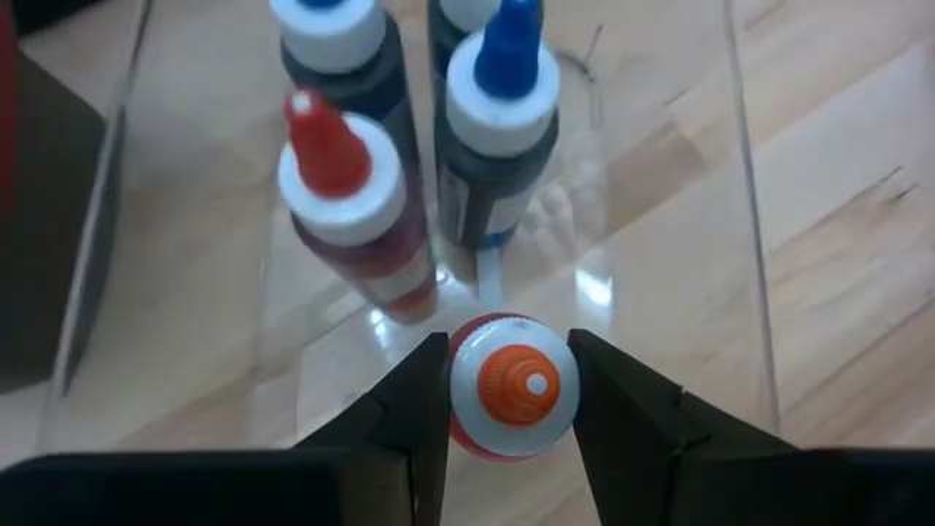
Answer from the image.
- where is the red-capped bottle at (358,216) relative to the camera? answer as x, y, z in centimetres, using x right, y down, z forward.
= (-2.4, -1.1, 10.2)
